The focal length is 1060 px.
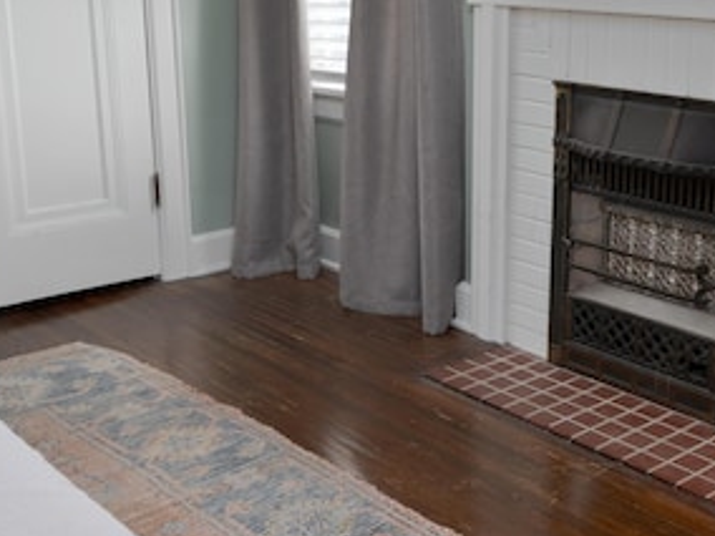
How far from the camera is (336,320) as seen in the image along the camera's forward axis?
3.53m

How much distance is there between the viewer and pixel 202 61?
3950 millimetres

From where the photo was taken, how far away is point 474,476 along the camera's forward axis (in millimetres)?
2453

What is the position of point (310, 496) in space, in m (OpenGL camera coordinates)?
(-0.10, -0.50, -2.37)

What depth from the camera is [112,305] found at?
377cm

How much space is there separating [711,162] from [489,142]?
0.78 meters

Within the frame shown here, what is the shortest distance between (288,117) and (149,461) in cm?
173

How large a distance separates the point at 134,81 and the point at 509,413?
1.89 meters

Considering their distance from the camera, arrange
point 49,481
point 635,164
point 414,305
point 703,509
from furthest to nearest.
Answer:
1. point 414,305
2. point 635,164
3. point 703,509
4. point 49,481

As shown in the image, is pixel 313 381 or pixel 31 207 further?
pixel 31 207

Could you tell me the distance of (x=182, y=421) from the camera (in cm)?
278

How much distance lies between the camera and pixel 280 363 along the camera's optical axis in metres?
3.18

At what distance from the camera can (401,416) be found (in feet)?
9.13

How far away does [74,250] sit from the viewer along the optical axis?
12.5 ft

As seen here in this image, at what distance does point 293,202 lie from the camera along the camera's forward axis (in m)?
4.06

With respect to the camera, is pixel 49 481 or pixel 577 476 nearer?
pixel 49 481

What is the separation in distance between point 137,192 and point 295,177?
1.85 ft

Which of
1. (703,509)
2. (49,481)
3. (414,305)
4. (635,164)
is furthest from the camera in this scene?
(414,305)

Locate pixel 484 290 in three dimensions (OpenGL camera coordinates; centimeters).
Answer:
(40, -7, -327)

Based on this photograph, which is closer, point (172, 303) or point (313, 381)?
point (313, 381)

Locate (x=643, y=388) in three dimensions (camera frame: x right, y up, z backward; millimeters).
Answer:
(768, -326, -2806)

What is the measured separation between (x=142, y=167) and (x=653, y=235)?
6.38 ft

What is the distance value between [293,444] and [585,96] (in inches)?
47.2
